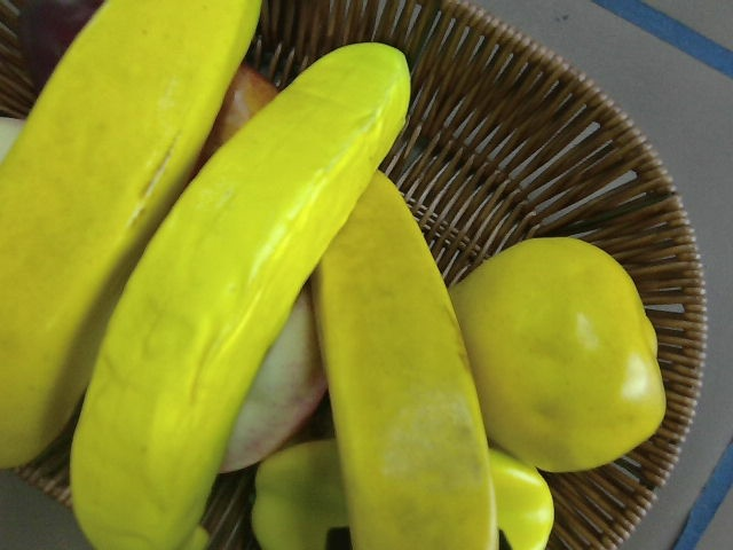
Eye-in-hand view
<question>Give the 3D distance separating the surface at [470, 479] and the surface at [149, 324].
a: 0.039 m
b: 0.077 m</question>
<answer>b: 0.077 m</answer>
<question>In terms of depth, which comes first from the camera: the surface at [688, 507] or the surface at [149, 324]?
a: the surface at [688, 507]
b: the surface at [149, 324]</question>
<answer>b: the surface at [149, 324]</answer>
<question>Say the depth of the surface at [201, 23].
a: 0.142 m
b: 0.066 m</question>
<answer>a: 0.142 m</answer>
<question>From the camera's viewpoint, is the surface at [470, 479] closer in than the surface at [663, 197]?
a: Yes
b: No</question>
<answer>a: Yes</answer>
